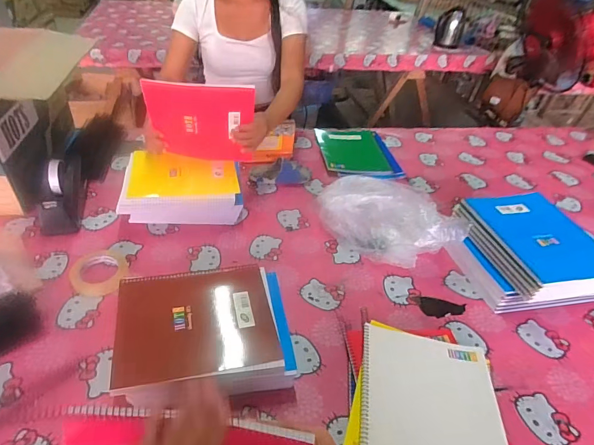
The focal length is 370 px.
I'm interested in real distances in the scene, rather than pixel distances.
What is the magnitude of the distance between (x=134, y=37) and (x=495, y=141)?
2.012 metres

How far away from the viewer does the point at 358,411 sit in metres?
0.559

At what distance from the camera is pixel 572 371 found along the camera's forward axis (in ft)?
2.340

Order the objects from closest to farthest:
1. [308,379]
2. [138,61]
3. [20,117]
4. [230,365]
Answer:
[230,365], [308,379], [20,117], [138,61]

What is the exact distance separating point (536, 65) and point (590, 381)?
71.89 inches

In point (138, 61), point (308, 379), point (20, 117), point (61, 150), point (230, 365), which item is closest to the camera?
point (230, 365)

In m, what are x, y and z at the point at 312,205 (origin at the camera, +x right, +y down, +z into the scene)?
(0.039, -0.045, 1.009)

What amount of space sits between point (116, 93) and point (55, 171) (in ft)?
5.060

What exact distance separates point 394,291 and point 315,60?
1806 mm

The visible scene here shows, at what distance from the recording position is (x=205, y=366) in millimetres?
557

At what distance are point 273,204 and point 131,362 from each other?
0.564m

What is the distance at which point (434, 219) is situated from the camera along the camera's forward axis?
0.794 meters

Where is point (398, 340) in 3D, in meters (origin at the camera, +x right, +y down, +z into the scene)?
(0.178, 0.210, 0.672)

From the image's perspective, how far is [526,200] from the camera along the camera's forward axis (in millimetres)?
898

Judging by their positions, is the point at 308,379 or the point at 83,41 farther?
the point at 83,41

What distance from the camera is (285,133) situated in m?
1.135

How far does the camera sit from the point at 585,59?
1.798 meters

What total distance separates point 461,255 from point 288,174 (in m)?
0.487

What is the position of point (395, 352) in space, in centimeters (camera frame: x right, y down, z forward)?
(16.6, 22.3, 64.8)

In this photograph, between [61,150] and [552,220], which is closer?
[552,220]

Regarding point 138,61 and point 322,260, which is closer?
point 322,260

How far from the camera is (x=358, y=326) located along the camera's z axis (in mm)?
705

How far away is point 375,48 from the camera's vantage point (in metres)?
2.359
